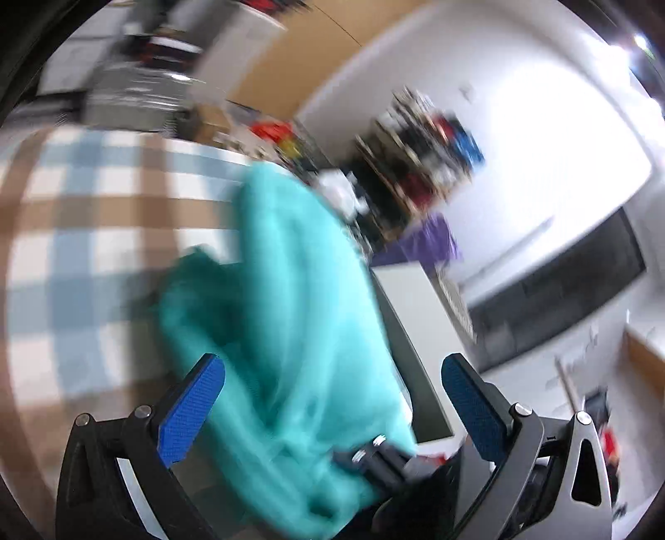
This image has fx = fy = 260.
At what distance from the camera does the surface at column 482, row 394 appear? 7.4 cm, roughly.
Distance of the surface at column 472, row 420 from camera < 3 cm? No
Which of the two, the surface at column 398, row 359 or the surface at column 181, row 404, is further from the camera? The surface at column 398, row 359.
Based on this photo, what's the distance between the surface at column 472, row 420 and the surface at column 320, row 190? It's about 118.7 cm.
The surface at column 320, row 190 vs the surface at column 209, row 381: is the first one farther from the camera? Yes
